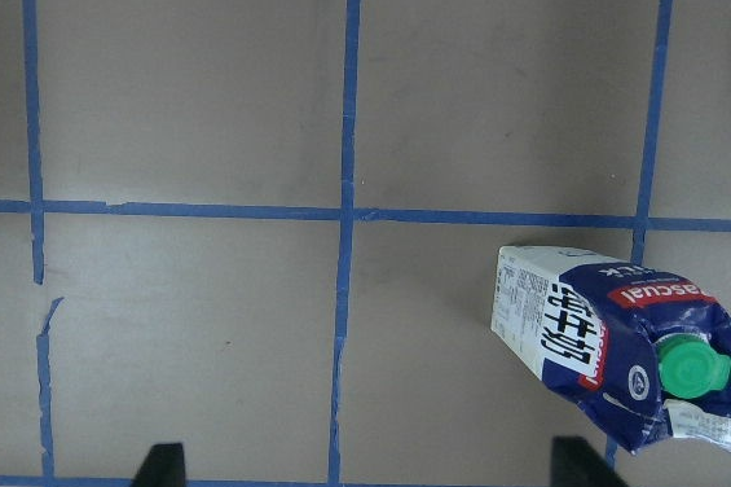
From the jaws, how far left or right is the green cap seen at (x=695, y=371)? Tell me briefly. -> 0.178 metres to the right, more or less.
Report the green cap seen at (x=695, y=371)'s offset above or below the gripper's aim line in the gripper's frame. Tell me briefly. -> Move 0.023 metres down.
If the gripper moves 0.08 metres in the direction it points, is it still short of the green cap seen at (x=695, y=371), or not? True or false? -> True.
